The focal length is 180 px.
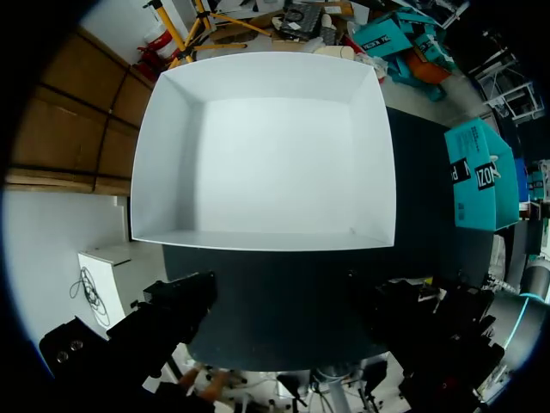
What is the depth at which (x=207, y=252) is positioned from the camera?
34.4 cm

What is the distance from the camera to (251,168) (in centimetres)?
34.1

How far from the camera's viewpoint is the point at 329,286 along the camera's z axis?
34.9 centimetres

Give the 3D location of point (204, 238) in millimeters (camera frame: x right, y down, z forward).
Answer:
(-123, 40, 265)

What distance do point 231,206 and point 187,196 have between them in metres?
0.101

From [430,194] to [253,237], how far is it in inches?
17.29

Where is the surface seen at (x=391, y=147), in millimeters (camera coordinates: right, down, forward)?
(148, -90, 205)

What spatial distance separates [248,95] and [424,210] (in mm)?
490

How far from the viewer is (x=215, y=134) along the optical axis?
33.8 cm

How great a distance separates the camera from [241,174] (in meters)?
0.341

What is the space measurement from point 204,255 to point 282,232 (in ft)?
0.551

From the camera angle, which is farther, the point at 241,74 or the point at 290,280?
the point at 290,280

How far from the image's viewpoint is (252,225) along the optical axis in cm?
34.4

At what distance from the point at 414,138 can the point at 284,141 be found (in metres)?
0.338

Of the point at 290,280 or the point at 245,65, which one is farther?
the point at 290,280

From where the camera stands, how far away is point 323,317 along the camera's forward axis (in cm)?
35.0

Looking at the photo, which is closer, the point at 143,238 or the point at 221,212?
the point at 143,238

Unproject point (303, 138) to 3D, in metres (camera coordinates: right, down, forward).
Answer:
(0.041, -0.151, 0.342)

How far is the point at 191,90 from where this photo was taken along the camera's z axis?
0.279m

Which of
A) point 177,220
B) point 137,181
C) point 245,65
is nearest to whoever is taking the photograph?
point 137,181

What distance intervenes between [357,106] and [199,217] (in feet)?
1.276

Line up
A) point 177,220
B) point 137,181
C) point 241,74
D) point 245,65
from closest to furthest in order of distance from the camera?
point 137,181 < point 245,65 < point 241,74 < point 177,220

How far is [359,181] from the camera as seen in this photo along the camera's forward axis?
319mm
